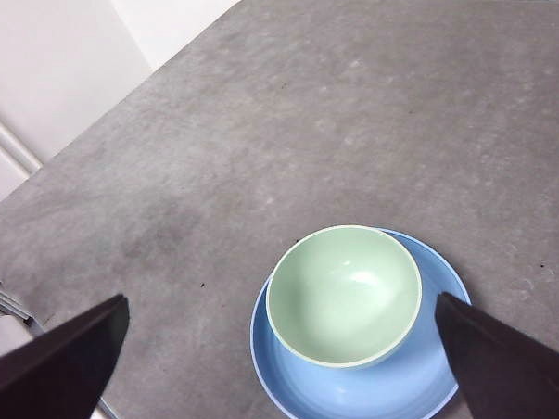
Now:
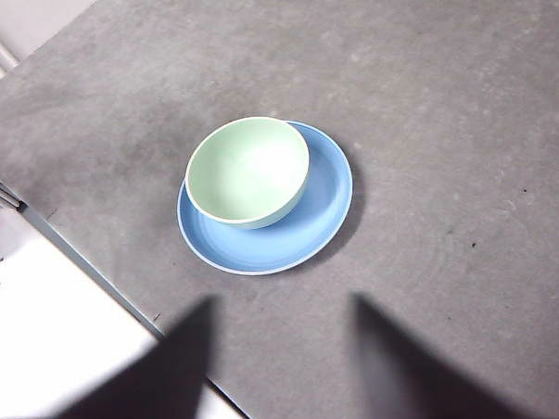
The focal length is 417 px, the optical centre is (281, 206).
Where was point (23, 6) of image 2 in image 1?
[53, 119]
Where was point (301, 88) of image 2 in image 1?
[297, 174]
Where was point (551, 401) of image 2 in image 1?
out of view
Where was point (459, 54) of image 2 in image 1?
[453, 128]
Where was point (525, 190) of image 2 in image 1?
[542, 266]
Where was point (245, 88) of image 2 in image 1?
[242, 178]
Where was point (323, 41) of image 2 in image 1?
[317, 128]
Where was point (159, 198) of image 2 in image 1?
[154, 297]
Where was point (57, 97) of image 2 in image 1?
[66, 201]
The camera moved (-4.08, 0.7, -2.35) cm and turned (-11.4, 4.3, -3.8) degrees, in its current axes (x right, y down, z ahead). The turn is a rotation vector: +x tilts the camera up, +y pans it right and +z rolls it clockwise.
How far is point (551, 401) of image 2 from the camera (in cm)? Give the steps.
Same point in image 1: out of view, so can't triangulate
Depth by eye ≈ 33.3 cm
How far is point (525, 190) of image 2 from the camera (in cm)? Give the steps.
Same point in image 1: (542, 266)
Lens distortion: small
With the camera's turn undone = (542, 266) rotated by (11.4, -4.3, 3.8) degrees = (496, 197)
Shift in x = 496 - 525 = -29 px
Pixels from centre = 496 - 281 = 215 px
Depth = (focal length * move right - pixels from centre * move ahead) / shift = (417 * (-4.08) - 215 * (-2.35)) / (-29) = (-1701.36 - (-505.25)) / (-29) = -1196.11 / (-29) = 41.2 cm
